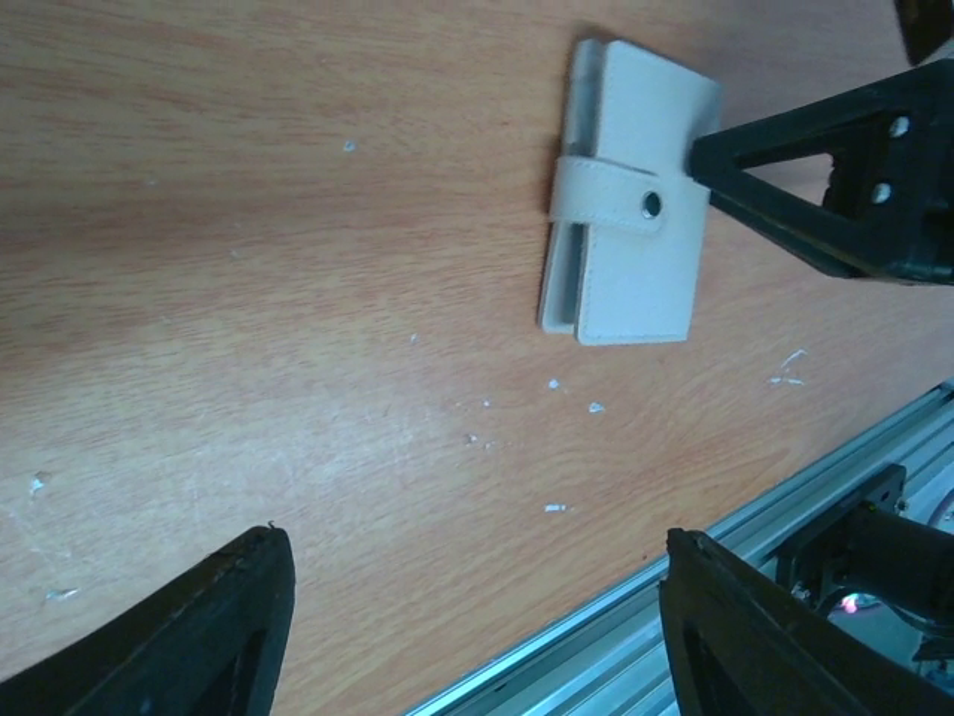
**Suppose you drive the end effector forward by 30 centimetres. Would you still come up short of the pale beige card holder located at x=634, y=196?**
Nope

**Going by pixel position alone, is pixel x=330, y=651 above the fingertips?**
Nope

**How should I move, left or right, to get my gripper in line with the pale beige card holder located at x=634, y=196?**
Right

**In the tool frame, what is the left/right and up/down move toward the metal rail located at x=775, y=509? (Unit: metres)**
Right 0.197 metres, down 0.189 metres

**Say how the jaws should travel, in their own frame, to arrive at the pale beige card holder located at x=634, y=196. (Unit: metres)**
Right 0.056 metres, up 0.031 metres, forward 0.145 metres

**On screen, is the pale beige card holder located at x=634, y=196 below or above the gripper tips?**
Above

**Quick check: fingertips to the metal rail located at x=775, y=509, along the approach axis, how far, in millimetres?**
Roughly 233 millimetres

